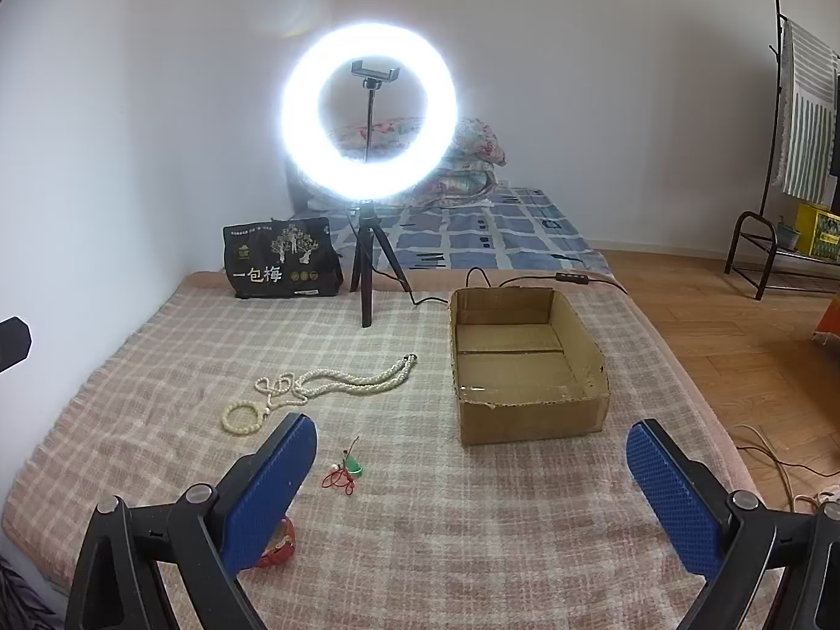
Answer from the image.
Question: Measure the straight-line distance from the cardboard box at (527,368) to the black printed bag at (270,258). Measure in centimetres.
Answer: 50.8 centimetres.

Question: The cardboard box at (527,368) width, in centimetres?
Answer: 19.5 centimetres.

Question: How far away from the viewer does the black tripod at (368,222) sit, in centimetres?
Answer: 59.2 centimetres.

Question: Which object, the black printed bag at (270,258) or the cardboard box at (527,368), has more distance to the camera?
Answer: The black printed bag.

